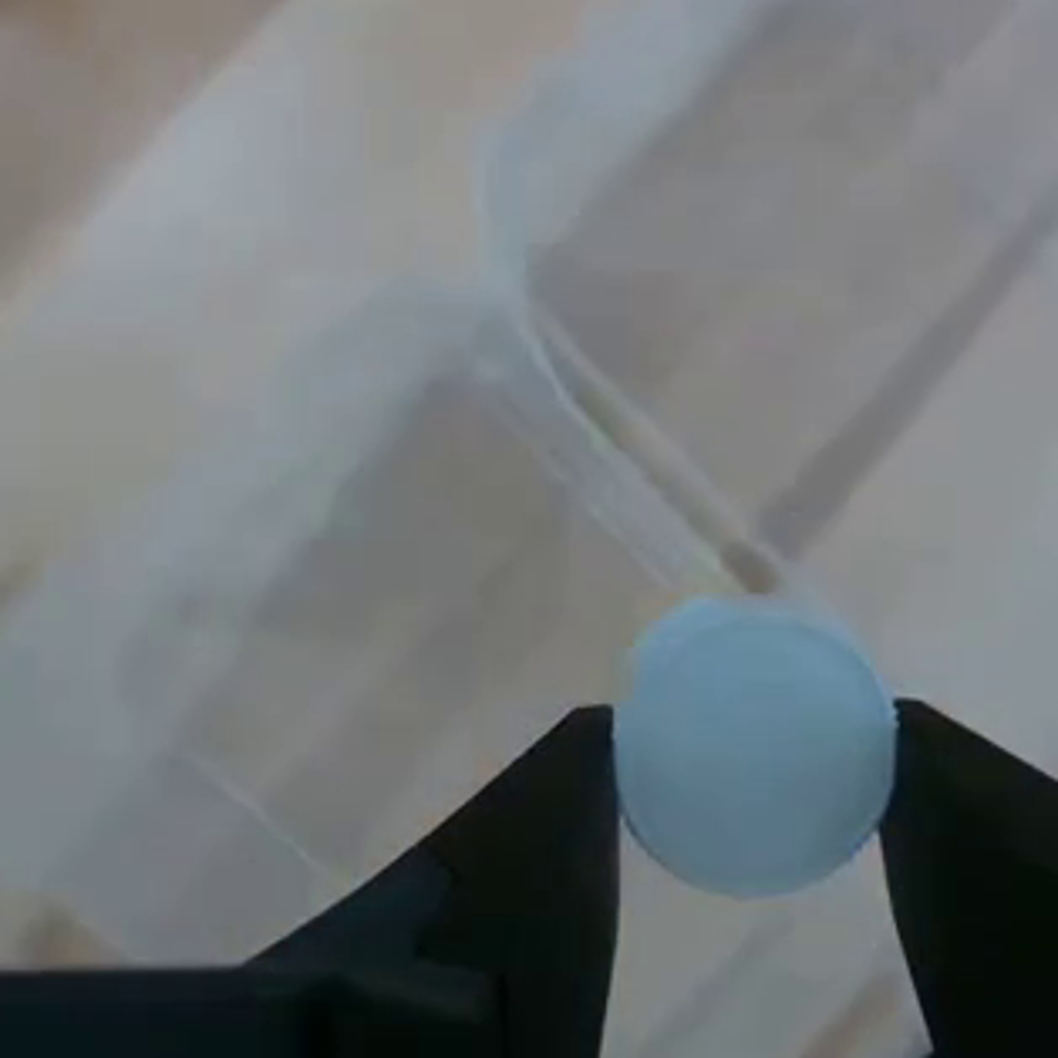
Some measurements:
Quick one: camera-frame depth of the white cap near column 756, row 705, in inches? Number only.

3.9

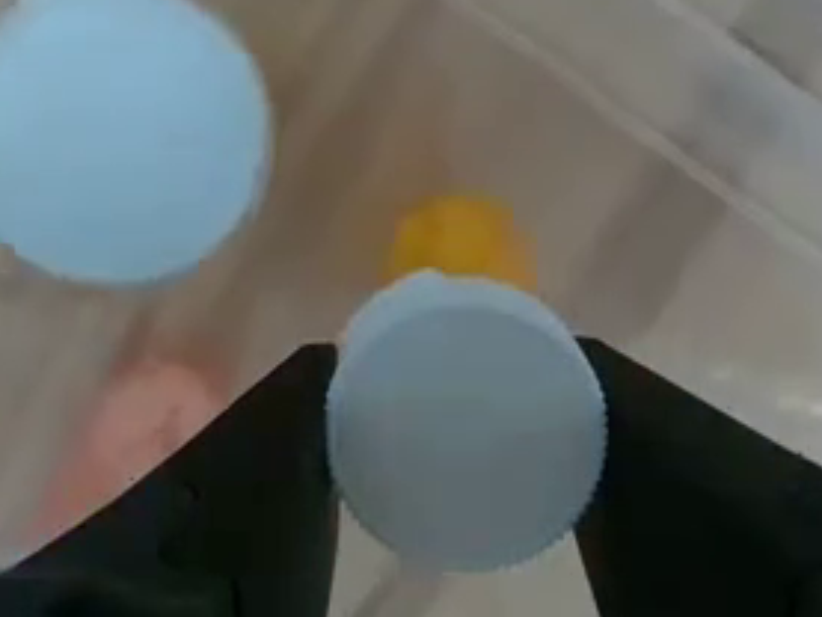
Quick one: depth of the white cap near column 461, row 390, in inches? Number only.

3.3

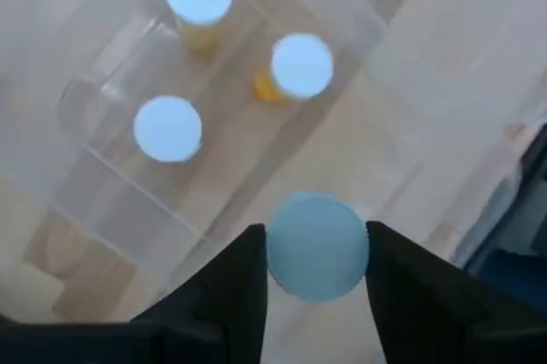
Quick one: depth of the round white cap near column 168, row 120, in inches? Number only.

6.5

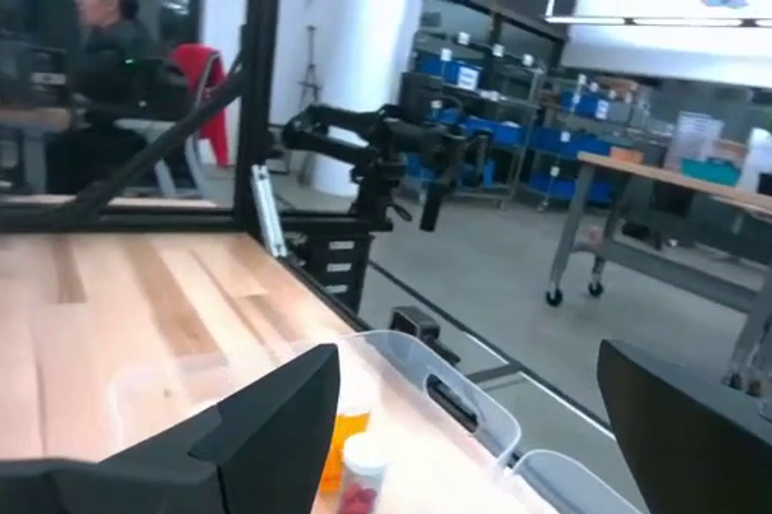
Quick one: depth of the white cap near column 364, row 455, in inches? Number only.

10.9

